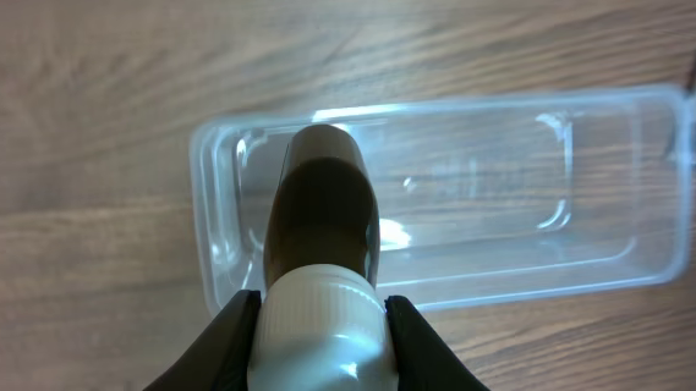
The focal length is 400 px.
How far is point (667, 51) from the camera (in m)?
0.355
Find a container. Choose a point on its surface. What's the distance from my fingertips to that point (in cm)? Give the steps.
Where the fingertips would meet: pixel (317, 312), depth ≈ 9.5 cm
Container: pixel (532, 190), depth ≈ 35.9 cm
Forward = object depth - fingertip depth = 35.9 - 9.5 = 26.4 cm
Right of the fingertips ≈ 19.3 cm
Down from the fingertips ≈ -1.8 cm
Distance = √(forward² + right² + down²) = √(26.4² + 19.3² + (-1.8)²) = 32.8 cm
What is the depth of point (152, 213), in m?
0.335
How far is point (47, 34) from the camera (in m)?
0.313
